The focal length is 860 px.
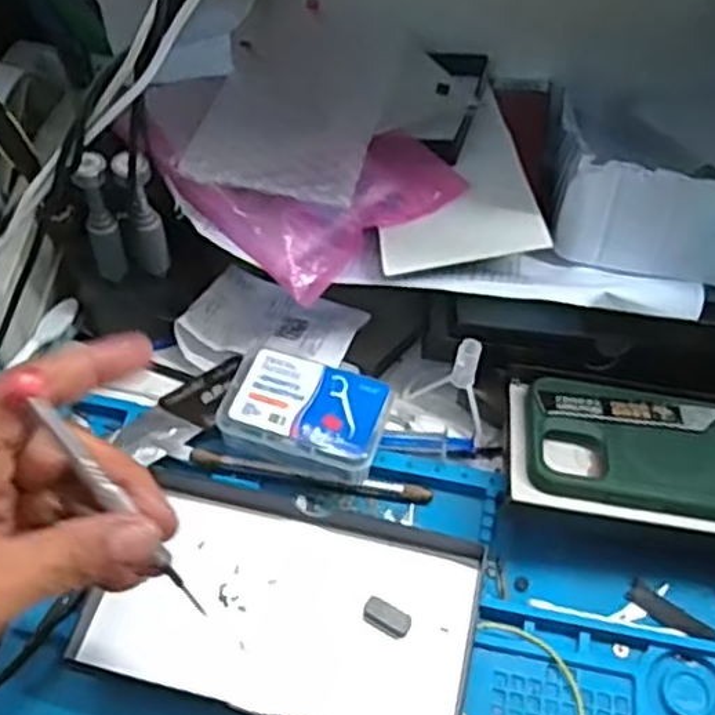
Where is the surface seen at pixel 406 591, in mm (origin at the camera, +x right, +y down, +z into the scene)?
(24, 114, 411)

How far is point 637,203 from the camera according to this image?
427 millimetres

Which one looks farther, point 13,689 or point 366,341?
point 366,341

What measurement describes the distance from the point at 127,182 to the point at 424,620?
9.82 inches

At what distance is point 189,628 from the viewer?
15.47 inches

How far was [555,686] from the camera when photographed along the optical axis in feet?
1.30

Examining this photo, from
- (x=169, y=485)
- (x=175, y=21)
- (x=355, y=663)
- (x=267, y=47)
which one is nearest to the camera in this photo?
(x=175, y=21)

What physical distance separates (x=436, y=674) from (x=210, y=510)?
0.457 ft

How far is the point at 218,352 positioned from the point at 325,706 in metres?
0.21

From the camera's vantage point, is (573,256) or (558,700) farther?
(573,256)

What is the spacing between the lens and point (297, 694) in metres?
0.38

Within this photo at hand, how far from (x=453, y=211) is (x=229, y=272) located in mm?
141

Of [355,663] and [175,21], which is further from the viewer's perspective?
[355,663]

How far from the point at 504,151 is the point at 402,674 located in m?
0.29

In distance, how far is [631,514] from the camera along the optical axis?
0.42 meters

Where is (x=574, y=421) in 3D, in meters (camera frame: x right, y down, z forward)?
(0.114, 0.034, 0.446)

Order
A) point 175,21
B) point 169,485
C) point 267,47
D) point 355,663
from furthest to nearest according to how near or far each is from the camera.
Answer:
point 267,47, point 169,485, point 355,663, point 175,21

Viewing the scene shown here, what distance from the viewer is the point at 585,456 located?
44.4cm

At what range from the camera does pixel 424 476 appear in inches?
17.91

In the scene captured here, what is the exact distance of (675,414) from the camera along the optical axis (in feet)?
1.50

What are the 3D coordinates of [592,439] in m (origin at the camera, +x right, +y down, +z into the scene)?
(0.123, 0.043, 0.444)

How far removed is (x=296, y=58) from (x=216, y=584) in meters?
0.30

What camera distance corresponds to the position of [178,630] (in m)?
0.39
